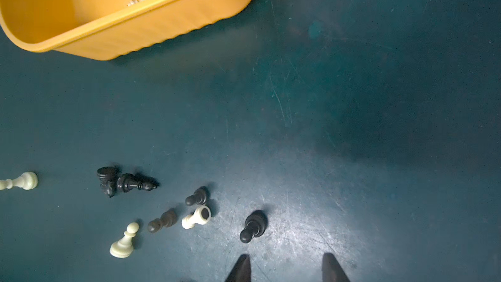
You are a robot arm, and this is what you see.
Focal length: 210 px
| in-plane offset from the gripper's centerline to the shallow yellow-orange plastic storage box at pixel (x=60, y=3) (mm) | left: 238; up: 115 |
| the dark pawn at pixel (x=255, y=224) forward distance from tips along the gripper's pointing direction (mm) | 91 |
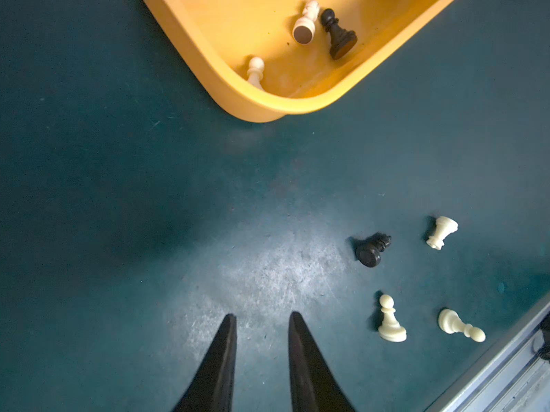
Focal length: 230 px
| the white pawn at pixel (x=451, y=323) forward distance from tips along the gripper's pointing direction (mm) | 85 |
